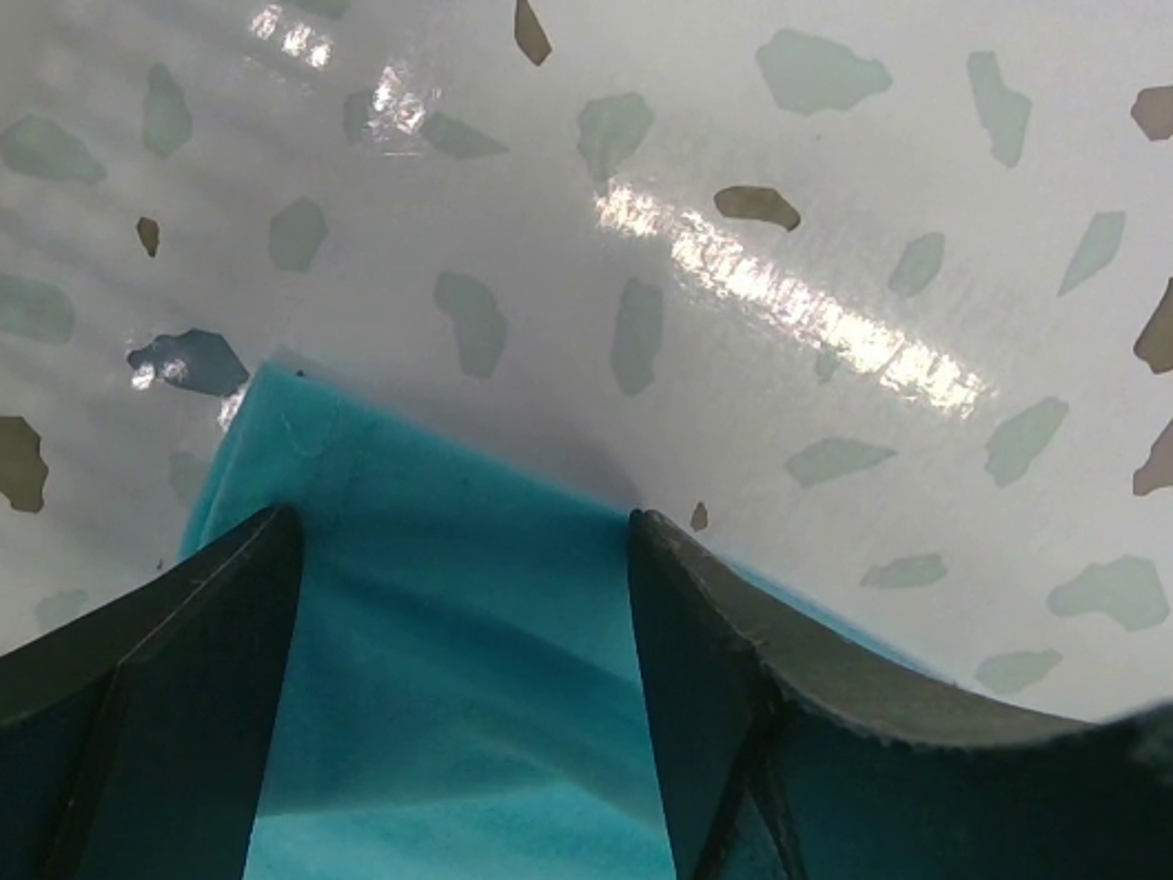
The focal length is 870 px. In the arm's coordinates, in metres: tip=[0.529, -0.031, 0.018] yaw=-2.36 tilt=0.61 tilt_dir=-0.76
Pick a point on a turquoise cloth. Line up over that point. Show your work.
Turquoise cloth: pixel (462, 754)
Where the gripper would land: (461, 523)
Offset right in the image ~ 0.000 m
Offset up in the image ~ -0.044 m
Image right, in the arm's axes = (cos(yaw), sin(yaw)) = (cos(-2.36), sin(-2.36)) = (-0.710, -0.704)
Image up, in the arm's axes = (-sin(yaw), cos(yaw)) = (0.704, -0.710)
Move = offset right * image right + offset up * image up = 0.000 * (-0.710, -0.704) + (-0.044) * (0.704, -0.710) = (-0.031, 0.031) m
New position = tip + move = (0.529, -0.031) + (-0.031, 0.031) = (0.498, 0.000) m
Distance to move = sqrt((-0.031)**2 + 0.031**2) = 0.044 m
Lined up before the move (within 0.02 m)? 0.044 >= 0.02, so no
